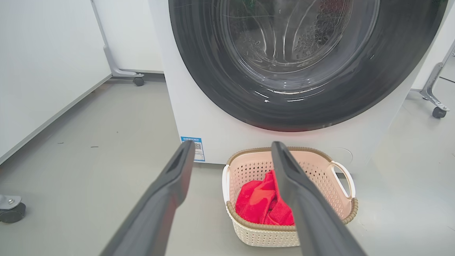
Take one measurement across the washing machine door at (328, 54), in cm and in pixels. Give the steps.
Real size ~ 44.1 cm
Opposite edges: (180, 54), (424, 54)
Size in the image = 424 - 180 = 244 px
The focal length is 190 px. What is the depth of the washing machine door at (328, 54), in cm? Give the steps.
Depth = focal length * real size / size in the image = 190 * 44.1 / 244 = 34.3 cm
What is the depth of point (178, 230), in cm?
47.0
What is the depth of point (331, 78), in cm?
40.3
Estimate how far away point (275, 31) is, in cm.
42.0
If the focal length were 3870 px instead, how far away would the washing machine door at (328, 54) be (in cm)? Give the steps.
Depth = focal length * real size / size in the image = 3870 * 44.1 / 244 = 699.5 cm
